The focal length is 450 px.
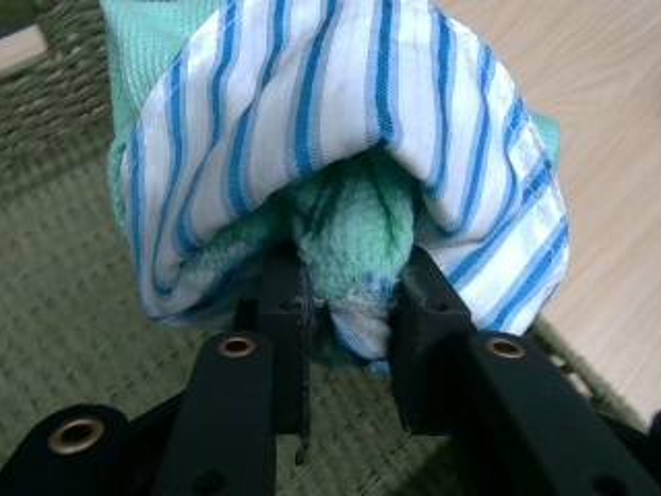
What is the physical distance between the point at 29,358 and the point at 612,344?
379mm

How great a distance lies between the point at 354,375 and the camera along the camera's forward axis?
0.280 metres

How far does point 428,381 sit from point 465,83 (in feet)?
0.179

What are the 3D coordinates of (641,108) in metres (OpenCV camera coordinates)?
(0.279, -0.125, 0.418)

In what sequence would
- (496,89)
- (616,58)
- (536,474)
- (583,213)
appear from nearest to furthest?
(536,474) → (496,89) → (583,213) → (616,58)

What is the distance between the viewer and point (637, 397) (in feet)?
0.999

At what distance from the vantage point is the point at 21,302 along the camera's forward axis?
0.271 m

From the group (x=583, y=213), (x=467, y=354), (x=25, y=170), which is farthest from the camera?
(x=583, y=213)

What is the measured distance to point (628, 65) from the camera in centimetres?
44.1

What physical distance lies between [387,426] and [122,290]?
0.187 m

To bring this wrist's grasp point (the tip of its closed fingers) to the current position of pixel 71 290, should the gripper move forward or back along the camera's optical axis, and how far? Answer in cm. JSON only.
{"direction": "forward", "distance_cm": 16.5}

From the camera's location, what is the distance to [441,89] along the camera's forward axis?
8.1 cm

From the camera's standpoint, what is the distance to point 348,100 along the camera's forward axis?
0.072 metres

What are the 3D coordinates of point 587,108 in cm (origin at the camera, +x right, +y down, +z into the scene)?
(22.7, -12.4, 41.0)

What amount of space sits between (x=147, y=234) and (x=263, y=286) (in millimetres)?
31

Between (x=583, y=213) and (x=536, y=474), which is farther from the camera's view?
(x=583, y=213)

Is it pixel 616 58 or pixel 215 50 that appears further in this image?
pixel 616 58

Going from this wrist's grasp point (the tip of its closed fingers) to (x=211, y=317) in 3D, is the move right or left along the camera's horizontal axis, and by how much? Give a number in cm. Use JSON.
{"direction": "left", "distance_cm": 3.2}

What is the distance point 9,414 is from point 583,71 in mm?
527

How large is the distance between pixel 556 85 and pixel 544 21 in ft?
0.279

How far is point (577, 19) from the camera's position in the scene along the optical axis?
0.461 metres

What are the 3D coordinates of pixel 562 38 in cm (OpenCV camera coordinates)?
(22.5, -20.4, 44.6)

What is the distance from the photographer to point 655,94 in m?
0.429

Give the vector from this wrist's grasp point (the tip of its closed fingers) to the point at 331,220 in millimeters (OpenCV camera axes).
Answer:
(-3, -13, -25)

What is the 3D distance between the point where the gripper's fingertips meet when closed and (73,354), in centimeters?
22.6

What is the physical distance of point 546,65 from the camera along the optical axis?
16.82 inches

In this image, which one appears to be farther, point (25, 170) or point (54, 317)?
point (25, 170)
